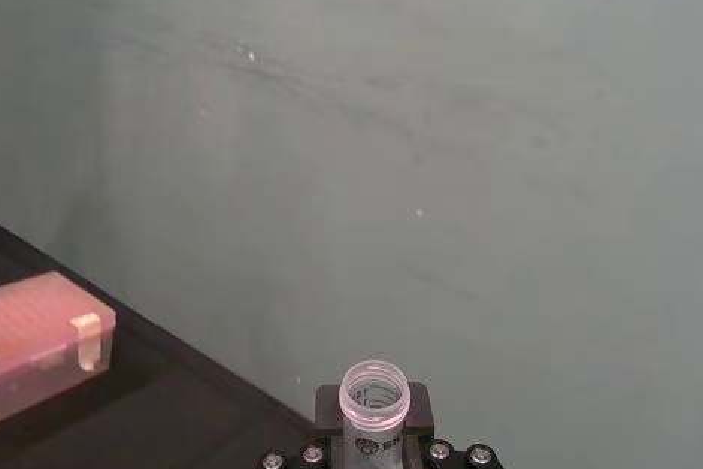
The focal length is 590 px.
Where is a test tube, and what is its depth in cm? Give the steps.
Location: (375, 393)
Edges: (344, 441), (402, 441)
Size in pixels = 402 - 344 = 58 px
Physical size ≈ 1.4 cm
Distance = focal length · physical size / size in pixels = 590 · 1.4 / 58 = 14.2 cm
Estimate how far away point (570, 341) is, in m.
0.69
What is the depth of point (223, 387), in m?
0.48
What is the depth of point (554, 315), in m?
0.70
